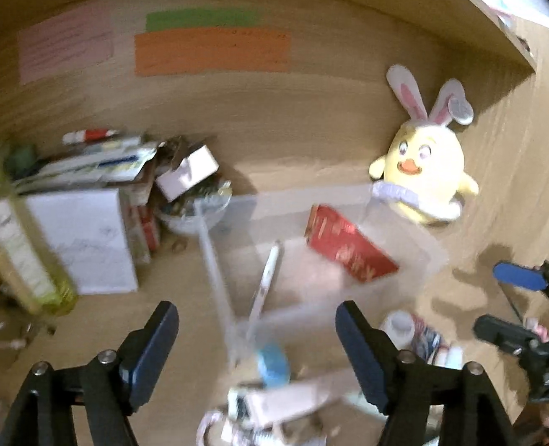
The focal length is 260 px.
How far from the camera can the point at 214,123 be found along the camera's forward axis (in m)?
0.339

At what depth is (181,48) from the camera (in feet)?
0.852

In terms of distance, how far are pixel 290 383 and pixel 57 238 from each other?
26.7 centimetres

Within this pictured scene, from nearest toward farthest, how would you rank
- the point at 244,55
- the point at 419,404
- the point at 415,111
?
1. the point at 419,404
2. the point at 244,55
3. the point at 415,111

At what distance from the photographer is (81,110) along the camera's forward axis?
0.249 meters

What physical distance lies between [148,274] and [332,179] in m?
0.352

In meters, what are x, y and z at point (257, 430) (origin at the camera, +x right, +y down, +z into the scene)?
(-0.011, 0.160, 0.152)

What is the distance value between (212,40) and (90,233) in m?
0.274

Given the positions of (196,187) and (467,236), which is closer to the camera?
(196,187)

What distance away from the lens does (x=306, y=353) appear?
229 mm

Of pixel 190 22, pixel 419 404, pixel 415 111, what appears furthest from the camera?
pixel 415 111

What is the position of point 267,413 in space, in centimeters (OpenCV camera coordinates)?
(-0.3, 14.7, 16.1)

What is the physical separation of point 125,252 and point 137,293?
6.1cm

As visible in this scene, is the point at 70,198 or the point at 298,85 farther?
the point at 298,85

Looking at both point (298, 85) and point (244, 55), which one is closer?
point (244, 55)

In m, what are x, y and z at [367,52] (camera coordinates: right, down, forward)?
(0.156, -0.280, 0.335)

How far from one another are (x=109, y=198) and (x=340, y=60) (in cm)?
36.7

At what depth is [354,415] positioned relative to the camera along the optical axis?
0.177 meters

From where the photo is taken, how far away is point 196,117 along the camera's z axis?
0.324 metres

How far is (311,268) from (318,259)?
2.0 centimetres

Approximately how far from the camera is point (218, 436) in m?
0.155

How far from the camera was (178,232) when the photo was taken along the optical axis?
32.0 centimetres

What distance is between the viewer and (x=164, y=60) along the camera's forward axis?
260 mm
